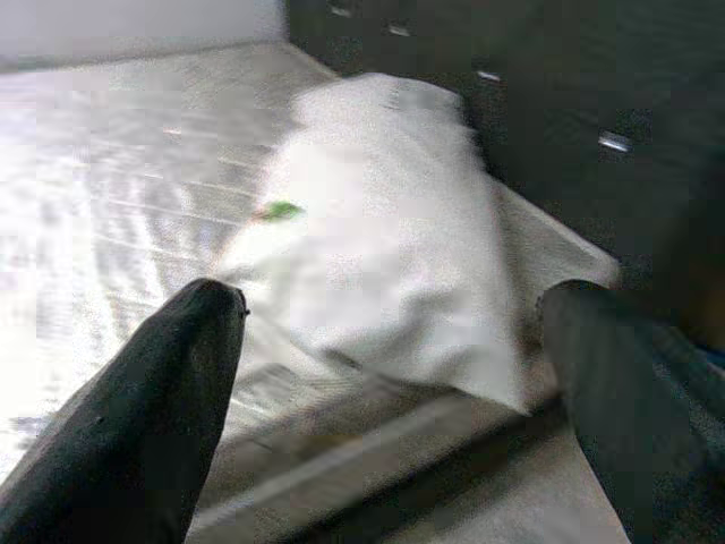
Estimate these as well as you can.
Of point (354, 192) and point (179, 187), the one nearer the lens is point (354, 192).
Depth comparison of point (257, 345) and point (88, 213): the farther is point (88, 213).
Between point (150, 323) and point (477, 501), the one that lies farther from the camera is point (477, 501).
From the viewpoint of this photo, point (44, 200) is 759 millimetres away.
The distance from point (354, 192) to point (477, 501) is 604 millimetres.
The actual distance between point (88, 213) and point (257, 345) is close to 431 millimetres.
